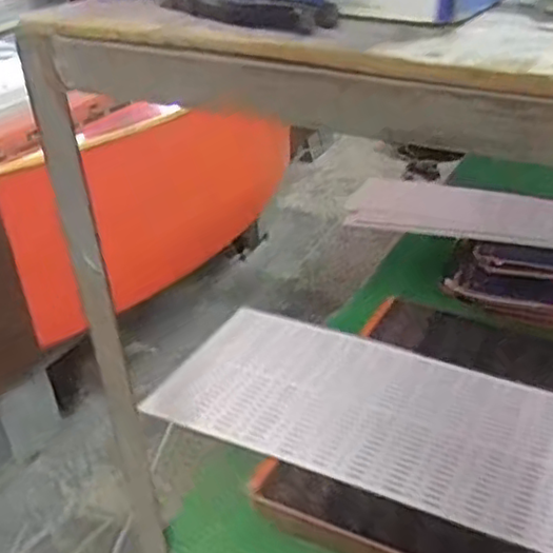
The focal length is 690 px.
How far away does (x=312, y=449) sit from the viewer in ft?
3.078

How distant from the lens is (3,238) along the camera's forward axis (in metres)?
1.550

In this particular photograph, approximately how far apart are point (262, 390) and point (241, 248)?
1938mm

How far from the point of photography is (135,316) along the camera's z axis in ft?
8.217

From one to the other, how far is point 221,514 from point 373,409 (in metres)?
0.254

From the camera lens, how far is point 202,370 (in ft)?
3.475

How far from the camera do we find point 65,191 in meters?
0.578

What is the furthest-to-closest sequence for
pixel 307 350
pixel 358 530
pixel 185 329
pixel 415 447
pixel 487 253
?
pixel 185 329 > pixel 487 253 > pixel 307 350 > pixel 415 447 > pixel 358 530

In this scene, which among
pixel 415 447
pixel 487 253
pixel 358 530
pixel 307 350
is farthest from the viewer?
pixel 487 253

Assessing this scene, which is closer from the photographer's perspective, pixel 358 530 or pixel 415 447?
pixel 358 530

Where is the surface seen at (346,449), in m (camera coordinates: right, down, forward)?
(0.096, 0.237, 0.936)

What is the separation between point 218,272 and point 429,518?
2141 millimetres

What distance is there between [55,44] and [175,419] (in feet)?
2.004

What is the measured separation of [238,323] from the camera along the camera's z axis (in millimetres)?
1136

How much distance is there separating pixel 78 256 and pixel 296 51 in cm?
28.3

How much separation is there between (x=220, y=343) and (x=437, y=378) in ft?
1.132

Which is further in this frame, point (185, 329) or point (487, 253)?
point (185, 329)

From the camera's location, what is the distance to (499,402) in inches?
37.73

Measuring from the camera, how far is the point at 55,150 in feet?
1.839

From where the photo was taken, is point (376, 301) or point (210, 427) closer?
point (210, 427)

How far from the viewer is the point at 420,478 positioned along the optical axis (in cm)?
89.3

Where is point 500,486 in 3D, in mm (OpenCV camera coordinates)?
(293, 274, 872)

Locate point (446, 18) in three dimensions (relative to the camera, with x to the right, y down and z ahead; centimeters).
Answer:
(10.9, -16.6, 43.5)
